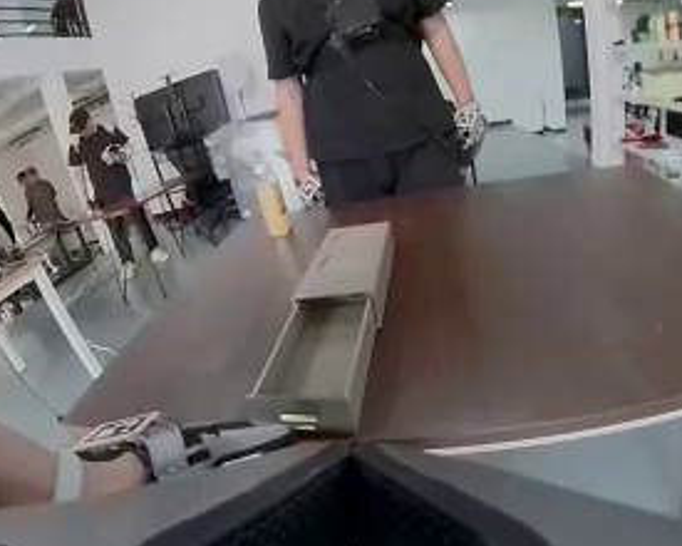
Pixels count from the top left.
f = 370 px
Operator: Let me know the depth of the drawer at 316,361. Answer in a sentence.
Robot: I'd estimate 47.9 centimeters.
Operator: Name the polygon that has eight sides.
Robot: A polygon with eight sides is called an octagon.
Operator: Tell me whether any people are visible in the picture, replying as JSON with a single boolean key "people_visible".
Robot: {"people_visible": true}
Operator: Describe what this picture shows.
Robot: A long grey box with an open, empty compartment sits on a dark brown table, with a person in black standing behind it and other people working at tables in the background of a bright room.
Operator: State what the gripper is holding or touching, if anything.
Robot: The gripper at the bottom of the view does not appear to be holding anything.
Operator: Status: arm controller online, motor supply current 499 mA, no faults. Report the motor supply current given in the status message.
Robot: The motor supply current is 499 mA.
